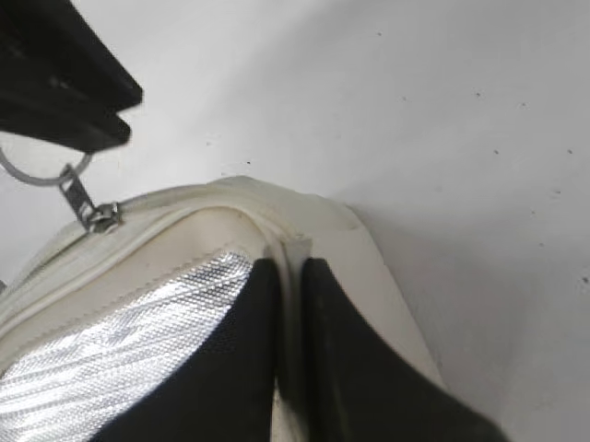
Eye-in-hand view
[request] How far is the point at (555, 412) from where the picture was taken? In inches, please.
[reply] 8.3 in
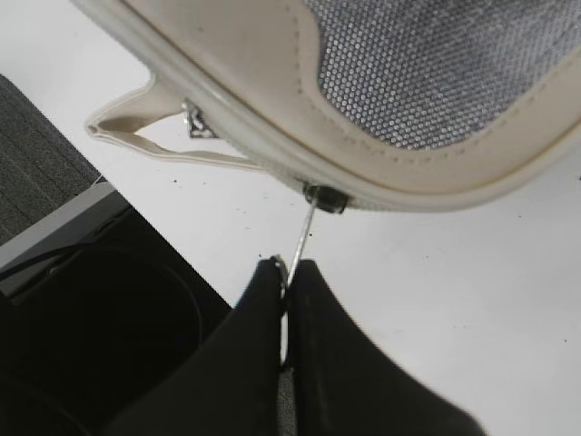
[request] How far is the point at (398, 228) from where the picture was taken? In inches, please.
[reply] 10.2 in
